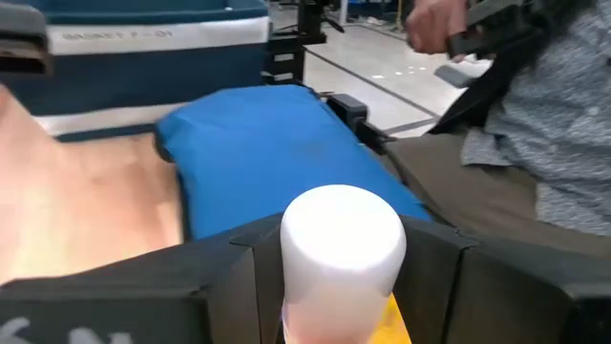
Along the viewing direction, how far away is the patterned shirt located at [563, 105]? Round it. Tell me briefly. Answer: In camera coordinates, the patterned shirt located at [563, 105] has a depth of 55cm.
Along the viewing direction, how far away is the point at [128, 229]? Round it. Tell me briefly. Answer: In camera coordinates, the point at [128, 229] has a depth of 25cm.
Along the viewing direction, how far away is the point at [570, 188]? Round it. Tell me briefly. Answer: In camera coordinates, the point at [570, 188] has a depth of 55cm.
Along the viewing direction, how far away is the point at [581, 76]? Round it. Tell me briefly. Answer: In camera coordinates, the point at [581, 76] has a depth of 51cm.
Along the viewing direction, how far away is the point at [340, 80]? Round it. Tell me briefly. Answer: In camera coordinates, the point at [340, 80] has a depth of 288cm.
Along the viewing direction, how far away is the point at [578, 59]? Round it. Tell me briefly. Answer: In camera coordinates, the point at [578, 59] has a depth of 51cm.
